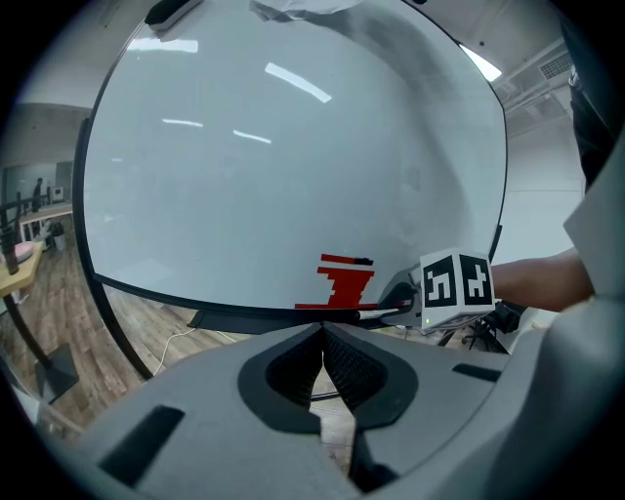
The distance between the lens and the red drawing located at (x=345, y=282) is 24.5cm.
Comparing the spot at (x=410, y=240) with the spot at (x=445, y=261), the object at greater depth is the spot at (x=410, y=240).
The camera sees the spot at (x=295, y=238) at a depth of 20.2cm.
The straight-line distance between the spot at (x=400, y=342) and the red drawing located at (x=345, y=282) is 17.8cm.
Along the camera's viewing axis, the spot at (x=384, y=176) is 19.9cm out.
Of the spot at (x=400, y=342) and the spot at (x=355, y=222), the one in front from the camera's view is the spot at (x=400, y=342).
